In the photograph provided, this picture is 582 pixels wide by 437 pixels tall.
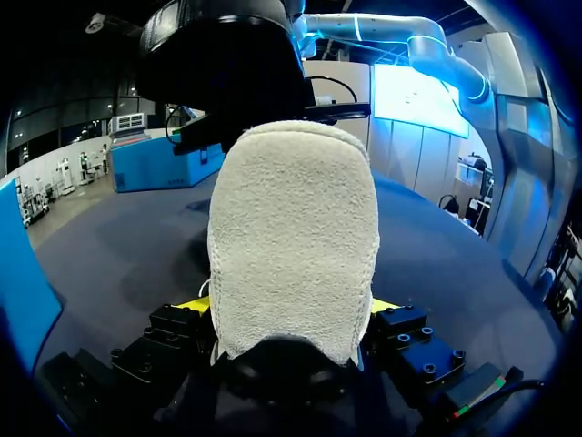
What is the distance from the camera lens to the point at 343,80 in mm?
1686

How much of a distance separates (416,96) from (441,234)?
74.30 inches

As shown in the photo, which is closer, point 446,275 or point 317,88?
point 446,275

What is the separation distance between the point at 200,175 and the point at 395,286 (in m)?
0.521

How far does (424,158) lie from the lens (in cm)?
196.4

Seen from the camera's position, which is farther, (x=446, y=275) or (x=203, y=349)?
(x=446, y=275)

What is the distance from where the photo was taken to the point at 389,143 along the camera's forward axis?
5.878 ft

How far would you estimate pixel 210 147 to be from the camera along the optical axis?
0.540 m

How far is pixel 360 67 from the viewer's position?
1.548 metres

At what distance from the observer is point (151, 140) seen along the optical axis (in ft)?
1.205

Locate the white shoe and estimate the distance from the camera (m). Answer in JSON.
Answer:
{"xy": [291, 236], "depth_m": 0.058}

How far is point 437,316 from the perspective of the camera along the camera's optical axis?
11.8 cm

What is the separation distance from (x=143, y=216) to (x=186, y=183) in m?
0.177

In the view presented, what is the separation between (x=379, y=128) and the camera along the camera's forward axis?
178.0cm

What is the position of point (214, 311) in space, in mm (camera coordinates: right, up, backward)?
(-28, -33, -62)

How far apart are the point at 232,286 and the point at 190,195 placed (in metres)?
0.389

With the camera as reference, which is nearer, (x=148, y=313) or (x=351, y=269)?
(x=351, y=269)

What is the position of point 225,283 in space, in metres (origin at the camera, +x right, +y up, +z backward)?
(-0.021, -0.020, -0.061)
